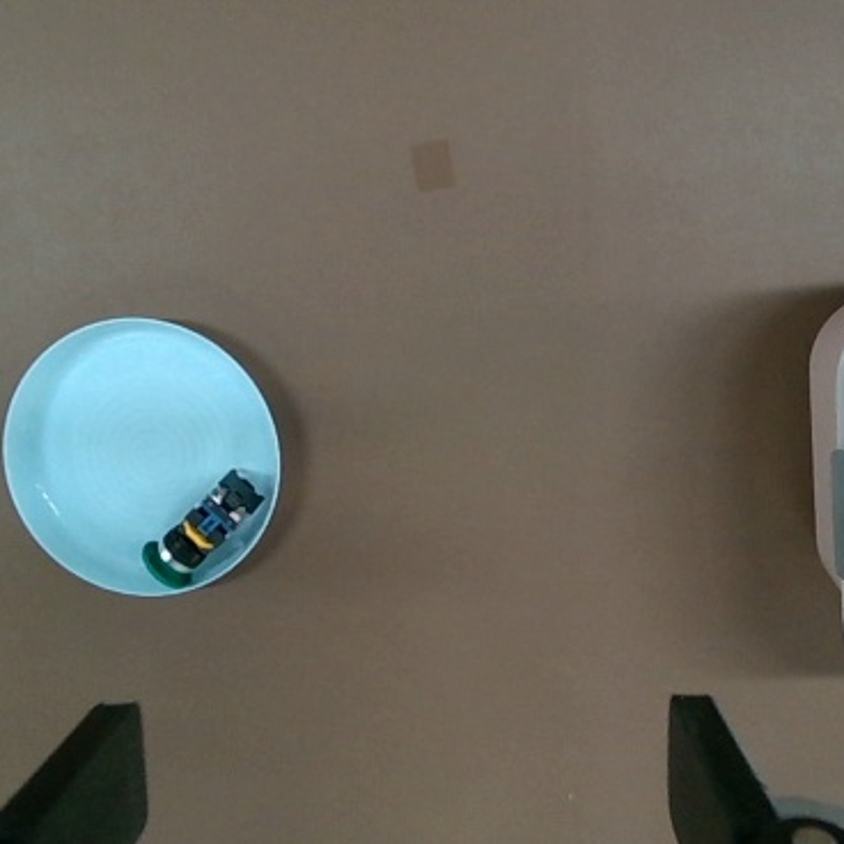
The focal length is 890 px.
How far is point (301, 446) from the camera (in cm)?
58.8
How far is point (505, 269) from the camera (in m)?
0.565
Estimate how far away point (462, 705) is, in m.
0.604
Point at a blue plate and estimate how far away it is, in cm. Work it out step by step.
Location: (131, 413)
Edge pixels: (141, 319), (141, 595)
Apparent size = 595 - 319 = 276 px
Real size ≈ 18.2 cm
Depth = focal length * real size / apparent size = 890 * 18.2 / 276 = 58.7 cm
